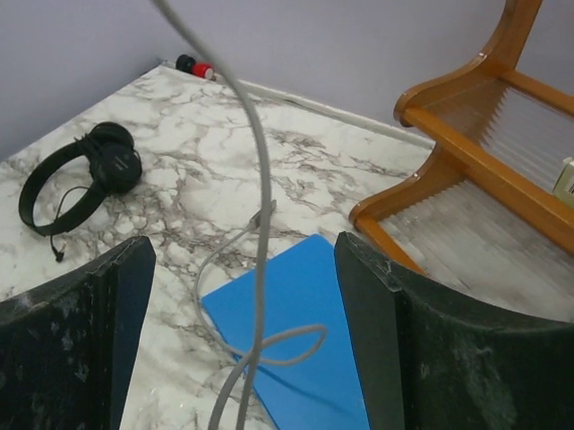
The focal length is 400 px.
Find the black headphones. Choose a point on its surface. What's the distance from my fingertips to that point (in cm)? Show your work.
Where the fingertips would meet: pixel (239, 243), depth ≈ 14.9 cm
Black headphones: pixel (108, 146), depth ≈ 54.5 cm
Ahead = object depth − fingertip depth = 54.5 − 14.9 = 39.6 cm
Right of the fingertips ≈ -19.8 cm
Down from the fingertips ≈ -8.3 cm
Distance = √(ahead² + right² + down²) = √(39.6² + (-19.8)² + (-8.3)²) = 45.0 cm
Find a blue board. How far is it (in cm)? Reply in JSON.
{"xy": [314, 394], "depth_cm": 33.9}
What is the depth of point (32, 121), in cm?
71.4
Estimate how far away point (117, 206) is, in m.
0.547
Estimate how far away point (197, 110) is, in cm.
70.1
